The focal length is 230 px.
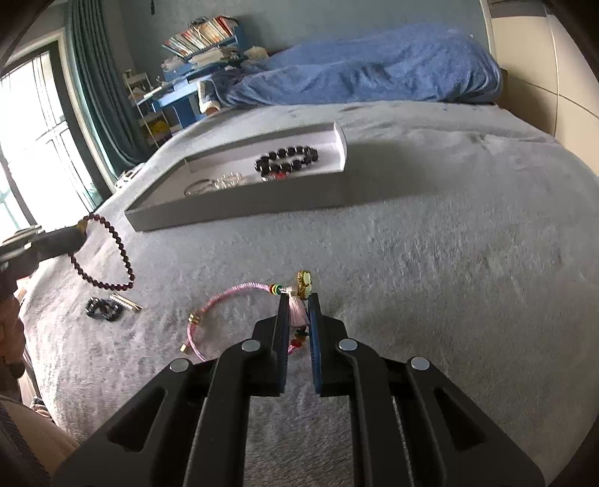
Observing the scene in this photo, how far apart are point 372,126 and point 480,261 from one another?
0.372 m

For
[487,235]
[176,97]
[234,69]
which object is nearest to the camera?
[487,235]

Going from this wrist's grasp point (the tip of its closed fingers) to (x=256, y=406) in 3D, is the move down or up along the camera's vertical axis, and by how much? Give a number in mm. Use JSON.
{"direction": "down", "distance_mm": 47}

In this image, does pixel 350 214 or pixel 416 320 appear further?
pixel 350 214

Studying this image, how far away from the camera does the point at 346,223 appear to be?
19.4 centimetres

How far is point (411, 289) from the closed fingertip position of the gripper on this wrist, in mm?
73

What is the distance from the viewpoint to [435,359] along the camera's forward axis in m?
0.095

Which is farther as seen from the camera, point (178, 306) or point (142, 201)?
point (142, 201)

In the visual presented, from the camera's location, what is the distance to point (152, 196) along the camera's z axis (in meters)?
0.311

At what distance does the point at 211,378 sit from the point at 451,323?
126 mm

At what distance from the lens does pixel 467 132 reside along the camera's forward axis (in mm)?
330

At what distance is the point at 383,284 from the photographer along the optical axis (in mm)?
141

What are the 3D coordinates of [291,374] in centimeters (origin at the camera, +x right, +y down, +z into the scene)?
(-0.3, 6.8, 11.0)

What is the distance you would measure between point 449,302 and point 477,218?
0.102 meters

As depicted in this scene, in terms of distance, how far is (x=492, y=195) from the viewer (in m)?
0.178

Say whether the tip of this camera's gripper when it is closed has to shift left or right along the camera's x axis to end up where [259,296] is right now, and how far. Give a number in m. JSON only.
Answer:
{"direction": "left", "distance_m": 0.027}

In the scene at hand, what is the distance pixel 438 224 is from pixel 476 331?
10.0 centimetres

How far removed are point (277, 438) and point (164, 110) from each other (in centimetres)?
258.2

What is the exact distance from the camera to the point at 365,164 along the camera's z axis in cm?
27.5

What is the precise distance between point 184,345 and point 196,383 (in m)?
0.082

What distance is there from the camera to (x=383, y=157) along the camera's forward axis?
11.20 inches

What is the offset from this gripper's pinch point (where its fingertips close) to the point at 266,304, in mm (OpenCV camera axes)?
(-21, 3, 21)

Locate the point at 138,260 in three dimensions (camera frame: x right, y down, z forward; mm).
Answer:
(-187, 17, 226)

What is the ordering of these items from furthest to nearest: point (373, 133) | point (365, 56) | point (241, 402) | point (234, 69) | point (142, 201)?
point (234, 69)
point (365, 56)
point (373, 133)
point (142, 201)
point (241, 402)

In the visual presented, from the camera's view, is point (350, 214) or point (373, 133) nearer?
point (350, 214)

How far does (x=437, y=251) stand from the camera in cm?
14.8

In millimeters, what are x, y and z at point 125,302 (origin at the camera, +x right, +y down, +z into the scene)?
(-167, 55, 175)
